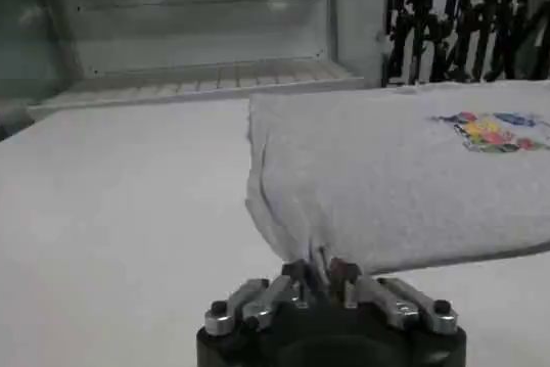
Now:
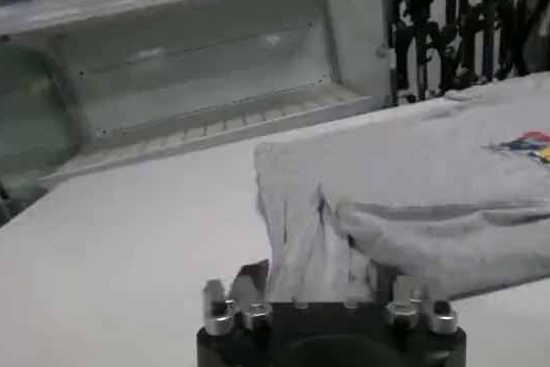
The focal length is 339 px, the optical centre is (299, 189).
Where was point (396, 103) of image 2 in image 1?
[384, 86]
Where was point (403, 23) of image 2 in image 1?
[405, 10]
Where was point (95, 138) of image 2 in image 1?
[86, 77]
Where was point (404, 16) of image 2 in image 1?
[407, 4]
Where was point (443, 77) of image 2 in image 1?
[434, 70]
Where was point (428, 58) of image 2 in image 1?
[423, 50]
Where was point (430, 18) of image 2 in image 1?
[432, 10]
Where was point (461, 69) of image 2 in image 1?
[453, 65]
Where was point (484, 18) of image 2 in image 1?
[482, 19]
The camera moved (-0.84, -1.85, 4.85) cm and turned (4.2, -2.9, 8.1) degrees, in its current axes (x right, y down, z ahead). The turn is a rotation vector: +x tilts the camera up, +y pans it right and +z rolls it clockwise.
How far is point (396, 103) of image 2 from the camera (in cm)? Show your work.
In image 1: (384, 86)
Lens distortion: small
Without the rotation = (384, 86) rotated by (-4.2, 2.9, -8.1) degrees = (387, 99)
Parallax in x = 387 - 396 = -9 px, too small to triangulate
Depth ≈ 86.1 cm
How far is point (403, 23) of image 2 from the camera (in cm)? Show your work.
In image 1: (405, 10)
Lens distortion: small
Without the rotation = (405, 10) rotated by (-4.2, 2.9, -8.1) degrees = (396, 24)
Parallax in x = 396 - 403 = -7 px, too small to triangulate
Depth ≈ 110.3 cm
